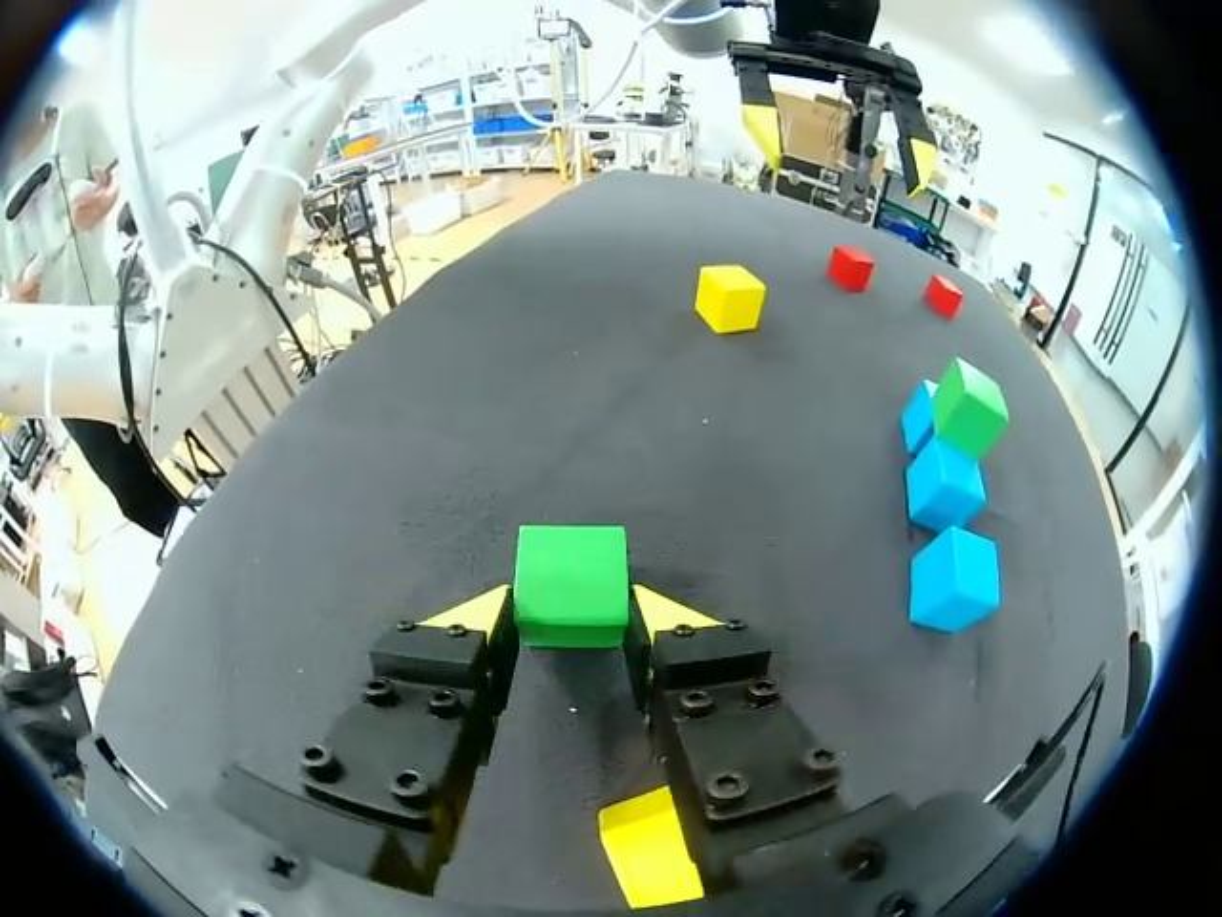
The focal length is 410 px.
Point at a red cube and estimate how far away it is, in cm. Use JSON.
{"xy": [850, 268], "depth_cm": 26.5}
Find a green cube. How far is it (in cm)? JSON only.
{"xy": [569, 577], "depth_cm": 10.2}
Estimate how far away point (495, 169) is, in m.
3.752
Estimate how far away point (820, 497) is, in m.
0.148
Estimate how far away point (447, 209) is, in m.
2.492
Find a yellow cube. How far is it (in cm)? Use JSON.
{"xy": [732, 291], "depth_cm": 20.4}
